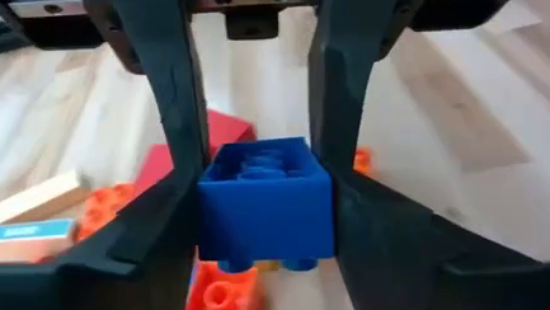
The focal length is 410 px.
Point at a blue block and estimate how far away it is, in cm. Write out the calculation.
Location: (263, 186)
Edge pixels: (201, 209), (330, 198)
Apparent size = √((330 - 201)² + (209 - 198)²) = 129 px
Physical size ≈ 2.9 cm
Depth = focal length · physical size / apparent size = 410 · 2.9 / 129 = 9.2 cm
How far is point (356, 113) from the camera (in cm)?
11.5
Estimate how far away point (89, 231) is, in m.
0.253
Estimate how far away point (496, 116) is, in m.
0.265
